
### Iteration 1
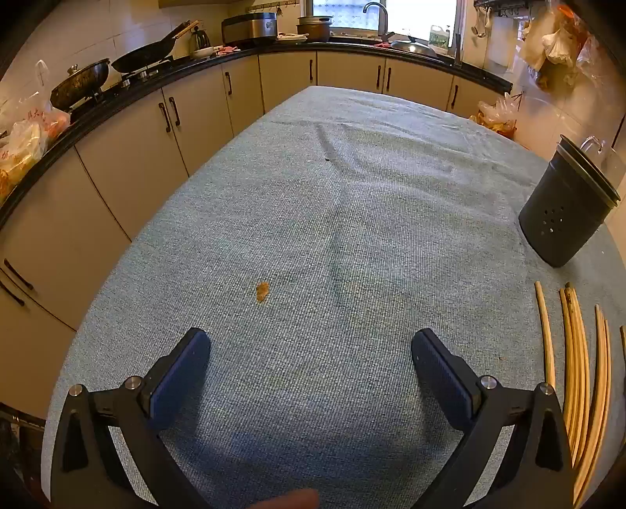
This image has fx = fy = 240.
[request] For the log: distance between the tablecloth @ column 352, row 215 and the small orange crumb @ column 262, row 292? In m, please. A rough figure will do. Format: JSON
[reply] {"answer_m": 0.08}
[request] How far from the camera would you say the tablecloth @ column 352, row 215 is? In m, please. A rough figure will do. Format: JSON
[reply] {"answer_m": 0.16}

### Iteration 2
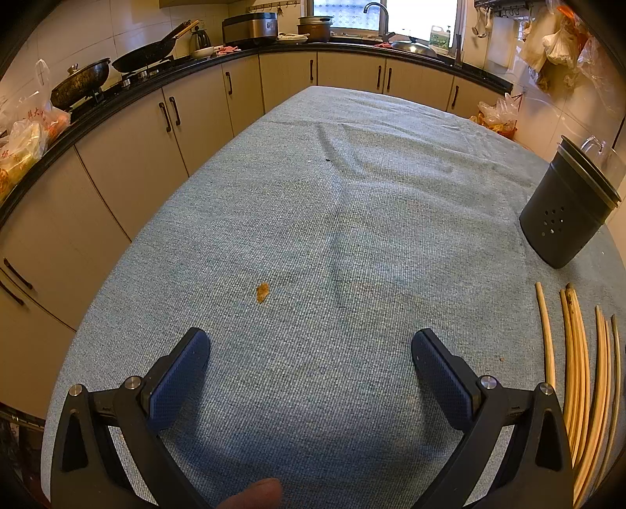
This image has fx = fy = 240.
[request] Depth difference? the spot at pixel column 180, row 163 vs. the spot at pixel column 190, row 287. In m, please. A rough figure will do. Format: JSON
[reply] {"answer_m": 0.71}

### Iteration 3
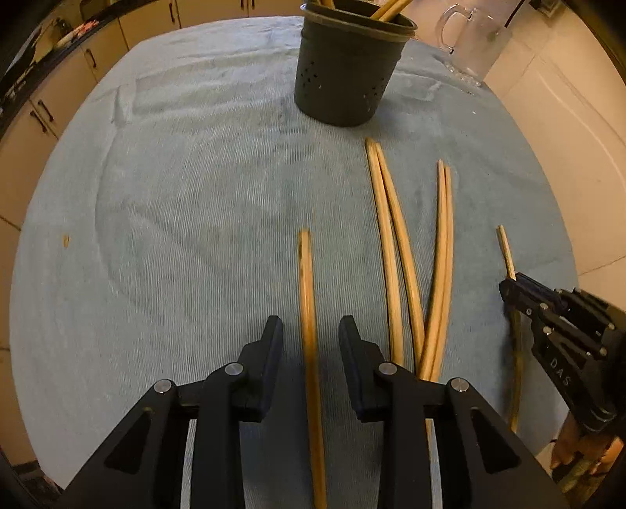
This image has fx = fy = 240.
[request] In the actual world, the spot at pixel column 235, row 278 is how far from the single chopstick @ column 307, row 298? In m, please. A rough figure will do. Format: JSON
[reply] {"answer_m": 0.04}
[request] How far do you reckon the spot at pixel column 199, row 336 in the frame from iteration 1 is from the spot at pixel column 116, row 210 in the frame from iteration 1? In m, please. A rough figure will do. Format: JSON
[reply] {"answer_m": 0.79}
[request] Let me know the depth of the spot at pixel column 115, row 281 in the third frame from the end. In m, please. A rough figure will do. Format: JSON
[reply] {"answer_m": 0.13}
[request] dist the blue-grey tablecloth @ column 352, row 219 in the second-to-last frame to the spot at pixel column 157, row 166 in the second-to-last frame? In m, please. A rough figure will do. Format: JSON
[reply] {"answer_m": 0.88}
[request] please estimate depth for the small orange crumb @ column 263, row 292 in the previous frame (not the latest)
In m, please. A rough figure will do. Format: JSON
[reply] {"answer_m": 0.13}
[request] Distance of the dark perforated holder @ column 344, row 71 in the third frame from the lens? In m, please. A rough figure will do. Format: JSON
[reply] {"answer_m": 0.12}
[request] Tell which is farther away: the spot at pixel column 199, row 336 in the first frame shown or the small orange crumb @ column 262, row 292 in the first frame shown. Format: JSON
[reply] {"answer": "small orange crumb @ column 262, row 292 in the first frame shown"}
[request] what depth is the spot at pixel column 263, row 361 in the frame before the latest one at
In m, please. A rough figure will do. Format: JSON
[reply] {"answer_m": 0.11}
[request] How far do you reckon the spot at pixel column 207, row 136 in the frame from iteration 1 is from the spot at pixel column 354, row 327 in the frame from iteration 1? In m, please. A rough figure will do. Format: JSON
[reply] {"answer_m": 1.13}
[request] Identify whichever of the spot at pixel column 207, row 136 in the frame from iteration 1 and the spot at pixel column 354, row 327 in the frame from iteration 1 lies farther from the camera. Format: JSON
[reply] {"answer": "spot at pixel column 207, row 136 in the frame from iteration 1"}
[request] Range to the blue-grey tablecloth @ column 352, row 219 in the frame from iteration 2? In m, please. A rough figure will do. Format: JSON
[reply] {"answer_m": 0.16}
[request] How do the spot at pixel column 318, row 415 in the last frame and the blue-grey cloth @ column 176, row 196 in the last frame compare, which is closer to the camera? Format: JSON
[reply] {"answer": "spot at pixel column 318, row 415 in the last frame"}
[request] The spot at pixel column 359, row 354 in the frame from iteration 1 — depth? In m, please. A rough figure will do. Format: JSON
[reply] {"answer_m": 0.11}
